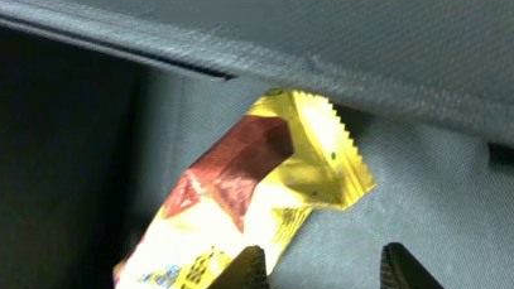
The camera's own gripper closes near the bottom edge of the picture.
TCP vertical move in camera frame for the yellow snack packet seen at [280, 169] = up
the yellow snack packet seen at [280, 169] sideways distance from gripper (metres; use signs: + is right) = -0.01
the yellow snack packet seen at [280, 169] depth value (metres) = 0.11
